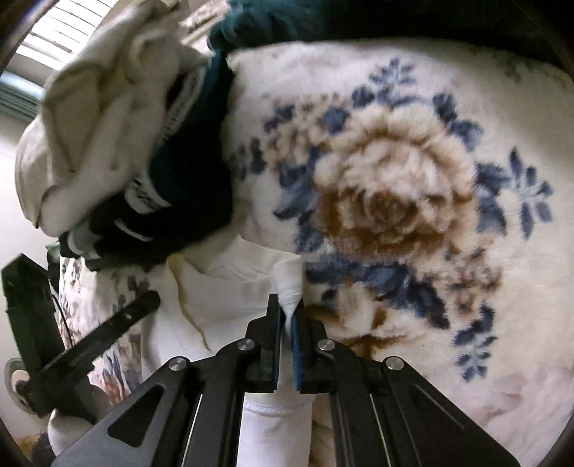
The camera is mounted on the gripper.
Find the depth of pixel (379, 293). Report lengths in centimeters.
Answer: 10.5 centimeters
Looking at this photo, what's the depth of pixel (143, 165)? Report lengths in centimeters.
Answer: 10.8 centimeters
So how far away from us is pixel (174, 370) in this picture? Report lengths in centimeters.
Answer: 6.1 centimeters
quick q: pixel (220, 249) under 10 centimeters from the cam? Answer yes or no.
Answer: no
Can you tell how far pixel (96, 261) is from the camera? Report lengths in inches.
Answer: 8.2 inches
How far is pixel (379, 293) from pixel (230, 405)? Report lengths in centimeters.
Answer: 8.7 centimeters
